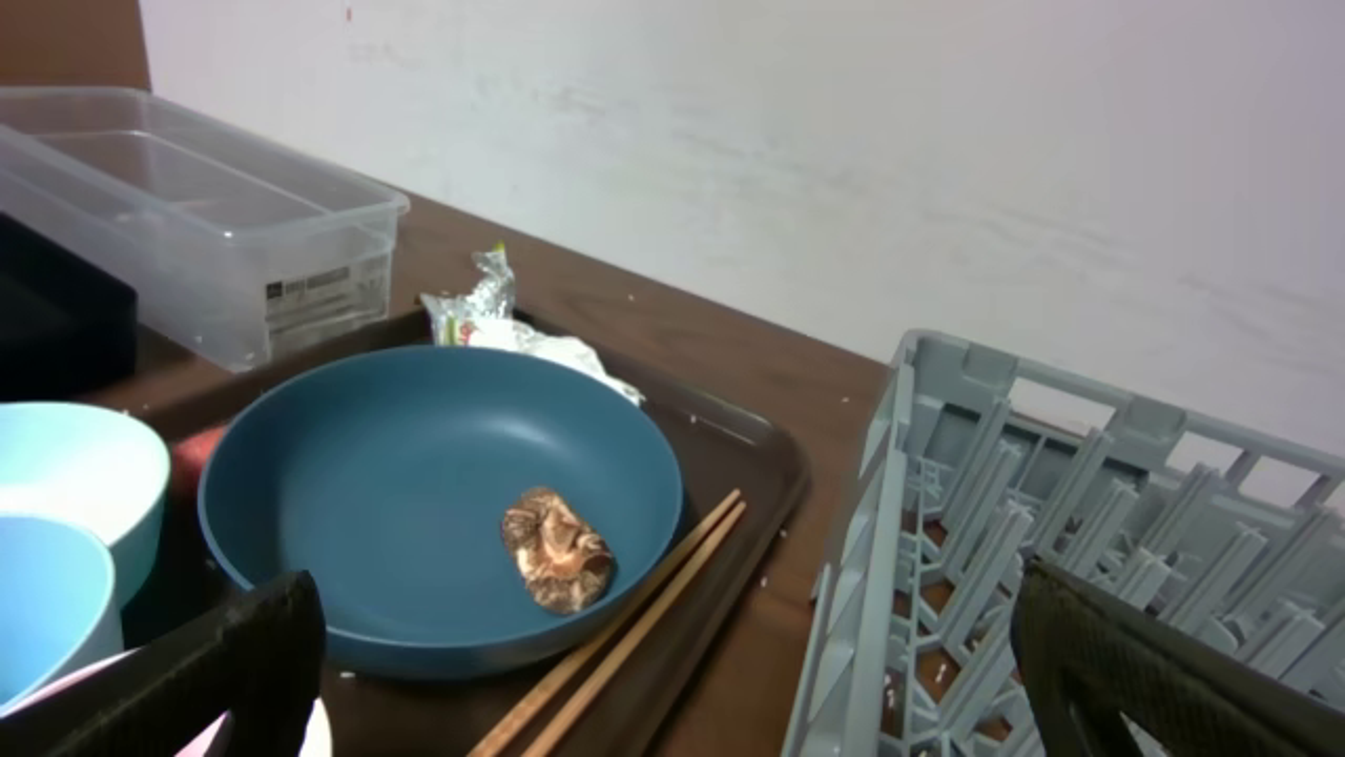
<question>Which side, left or right, should the arm veer to avoid clipping the bowl seen at (370, 469)?
(1) right (2) left</question>
<answer>(1)</answer>
<question>Would you be wrong to say the light-blue cup seen at (57, 575) is in neither the centre nor the left of the picture?
(1) yes (2) no</question>
<answer>(1)</answer>
